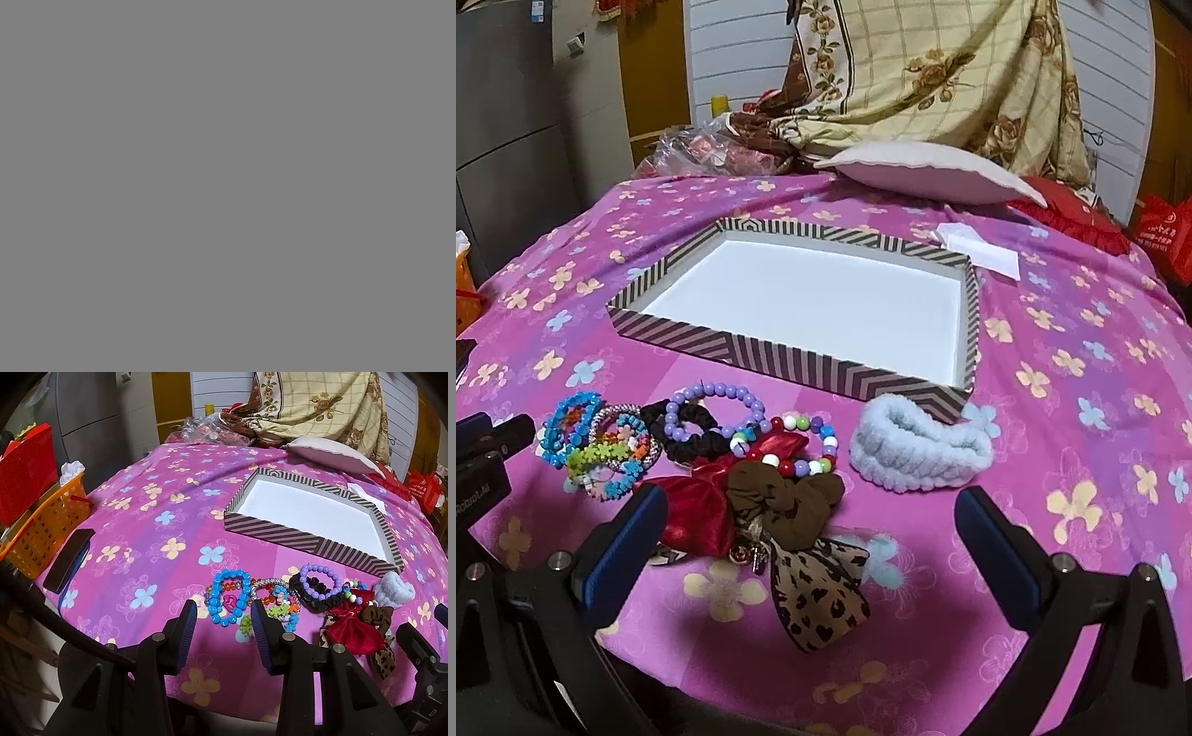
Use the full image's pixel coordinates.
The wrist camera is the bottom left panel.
### Could you tell me how far apart the black scrunchie at pixel (312,601) and the red bow at pixel (353,628) really are (centimeters)?
I get 5.9 cm.

### I want to know how far the striped box tray at pixel (279,533) is from the surface at (233,666). (Unit: centimeters)
Looks like 18.5 cm.

### So how far is the surface at (265,642) from the surface at (184,474) (centimeters)?
I'd say 49.3 cm.

### what depth is the black scrunchie at pixel (312,601) at
(Unit: centimeters)
17.4 cm or so.

### How far is it from the surface at (364,608) over to the surface at (177,530) (centimeters)?
Somewhere around 29.8 cm.

### Is the separation between the striped box tray at pixel (279,533) and the camera under 50 cm?
Yes

### What's the depth to the surface at (187,635) (centimeters)?
Roughly 9.0 cm.

